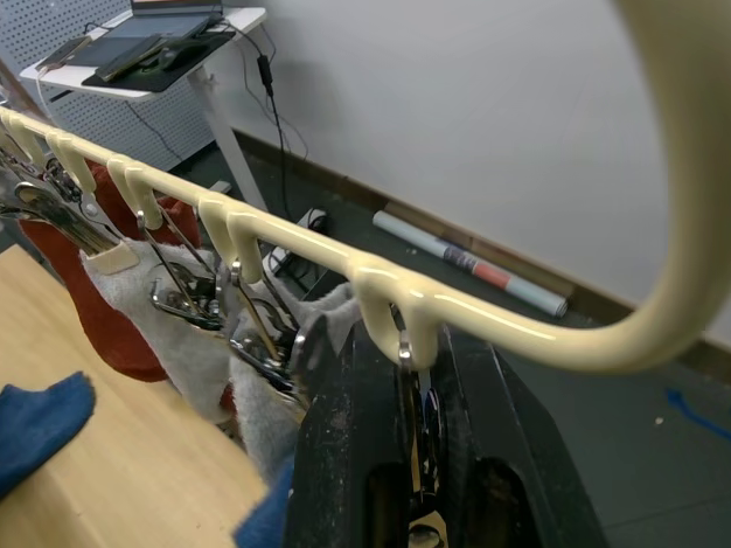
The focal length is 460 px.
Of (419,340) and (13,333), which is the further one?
(13,333)

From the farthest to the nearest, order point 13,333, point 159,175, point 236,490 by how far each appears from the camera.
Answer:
point 13,333, point 236,490, point 159,175

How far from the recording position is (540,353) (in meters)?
0.060

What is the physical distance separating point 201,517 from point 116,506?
0.080 meters

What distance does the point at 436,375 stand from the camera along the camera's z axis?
75 millimetres

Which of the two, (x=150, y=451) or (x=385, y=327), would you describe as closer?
(x=385, y=327)

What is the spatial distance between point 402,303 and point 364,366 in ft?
0.038

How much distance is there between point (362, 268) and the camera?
0.236ft

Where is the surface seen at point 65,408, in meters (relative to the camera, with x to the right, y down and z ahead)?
(-0.291, 0.131, 0.444)

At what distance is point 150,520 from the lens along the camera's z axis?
0.372 meters

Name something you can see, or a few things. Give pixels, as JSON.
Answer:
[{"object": "metal clip", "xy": [420, 429]}]

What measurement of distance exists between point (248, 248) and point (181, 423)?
391 mm

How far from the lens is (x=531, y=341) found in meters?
0.060

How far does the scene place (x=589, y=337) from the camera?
60 millimetres

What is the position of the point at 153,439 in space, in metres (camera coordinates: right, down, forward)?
(-0.193, 0.151, 0.417)

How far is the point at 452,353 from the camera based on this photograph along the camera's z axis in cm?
7.2

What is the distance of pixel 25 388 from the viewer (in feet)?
1.590

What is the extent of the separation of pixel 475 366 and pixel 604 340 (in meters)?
0.019
